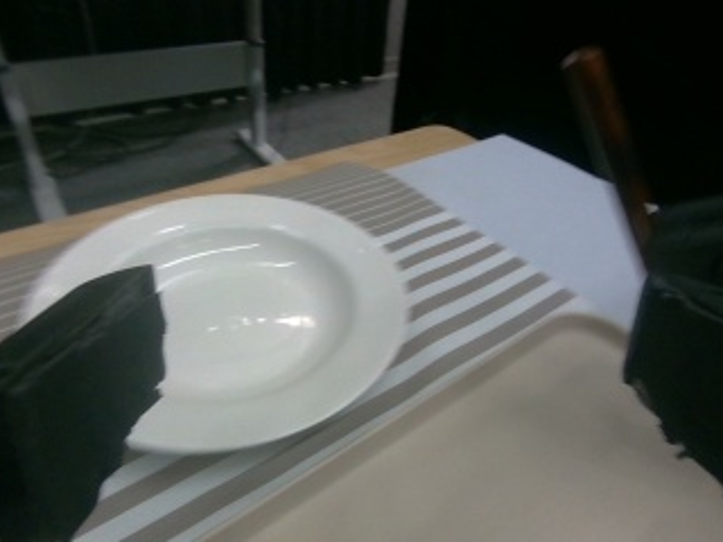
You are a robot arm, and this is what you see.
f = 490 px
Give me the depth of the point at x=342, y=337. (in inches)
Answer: 11 in
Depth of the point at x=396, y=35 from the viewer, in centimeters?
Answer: 263 cm
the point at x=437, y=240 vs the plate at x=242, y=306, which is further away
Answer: The point at x=437, y=240
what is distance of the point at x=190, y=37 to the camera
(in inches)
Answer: 70 in
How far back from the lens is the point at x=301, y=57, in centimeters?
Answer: 228 cm
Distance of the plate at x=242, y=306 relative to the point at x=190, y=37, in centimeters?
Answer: 179 cm
